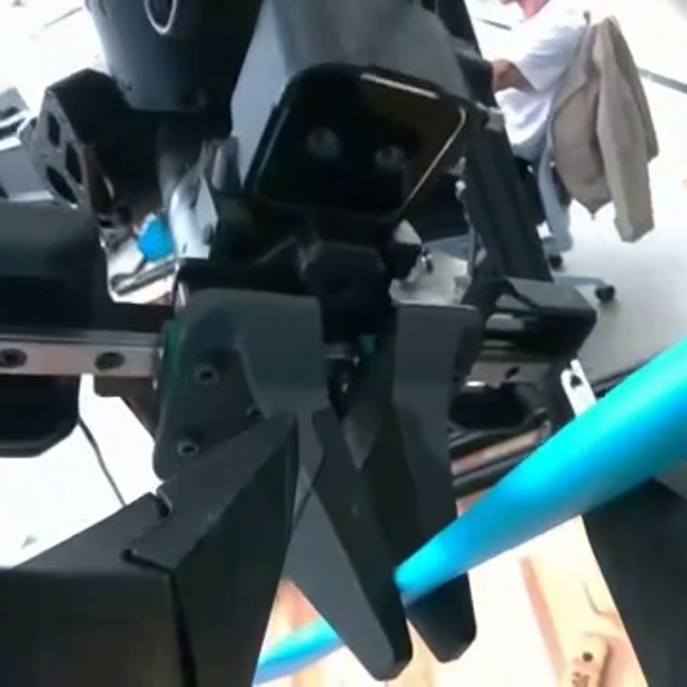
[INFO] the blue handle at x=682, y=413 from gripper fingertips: 1.9 inches
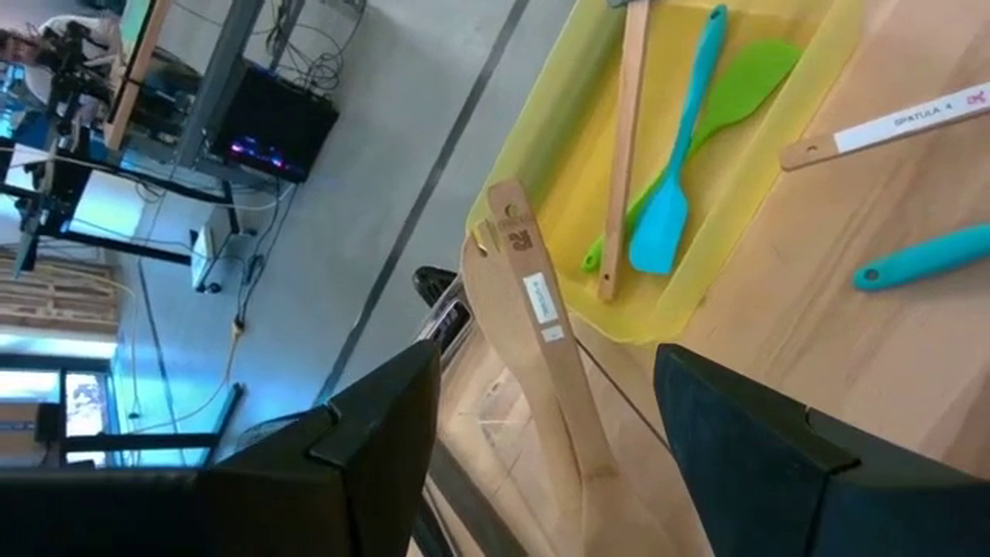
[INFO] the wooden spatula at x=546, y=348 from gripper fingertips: 7.6 inches
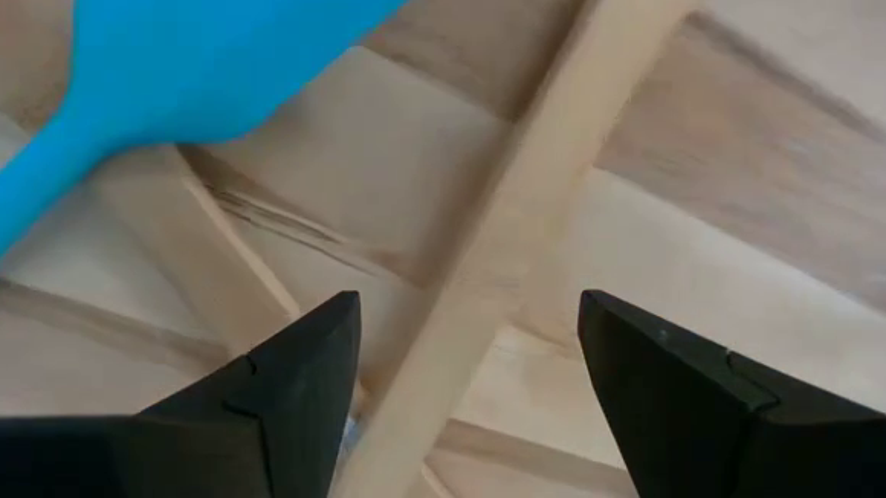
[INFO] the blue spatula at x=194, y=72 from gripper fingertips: 2.9 inches
